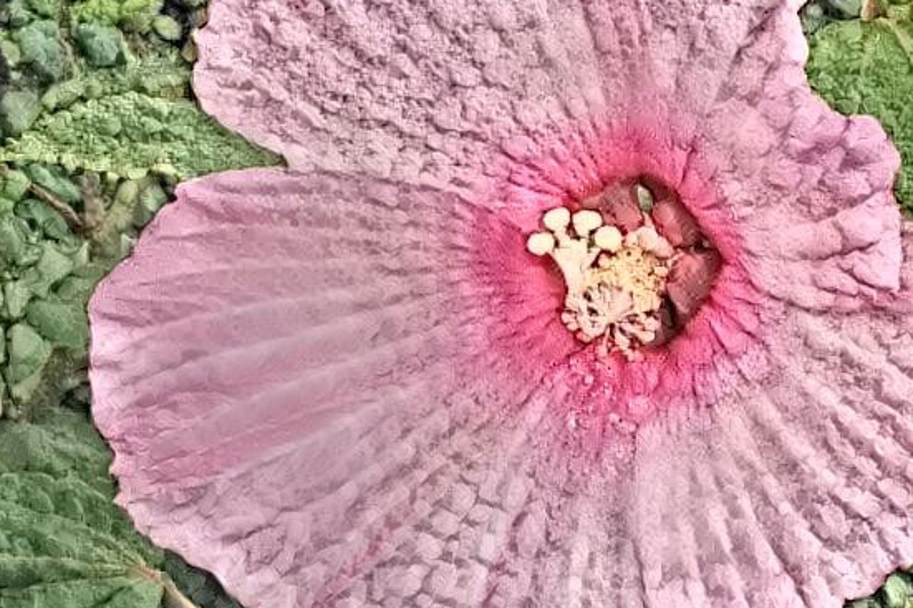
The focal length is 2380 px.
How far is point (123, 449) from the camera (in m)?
0.335
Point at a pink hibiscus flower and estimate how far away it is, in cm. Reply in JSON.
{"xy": [529, 333], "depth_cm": 34.1}
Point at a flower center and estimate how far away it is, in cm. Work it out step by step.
Pixel: (627, 267)
Endpoints: (542, 217), (696, 310)
Size in the image = √((696 - 542)² + (310 - 217)²) = 180 px
Physical size ≈ 2.6 cm
Distance from the camera = focal length · physical size / size in the image = 2380 · 2.6 / 180 = 34.4 cm
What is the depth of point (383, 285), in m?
0.338
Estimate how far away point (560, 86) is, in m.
0.336
